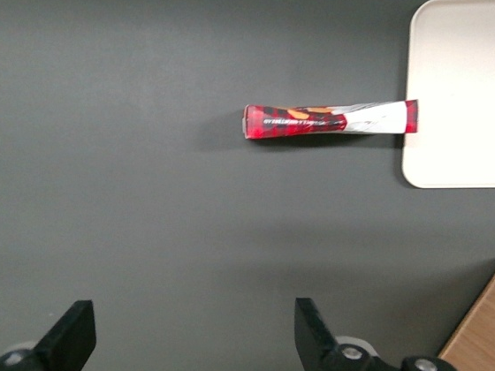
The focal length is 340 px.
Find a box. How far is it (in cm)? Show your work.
Pixel: (330, 120)
Edge pixels: (242, 122), (417, 117)
Apparent size = √((417 - 242)² + (122 - 117)²) = 175 px
Physical size ≈ 20.9 cm
Distance = focal length · physical size / apparent size = 340 · 20.9 / 175 = 40.6 cm
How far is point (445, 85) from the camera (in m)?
0.493
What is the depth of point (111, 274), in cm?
55.8
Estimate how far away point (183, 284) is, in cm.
55.5
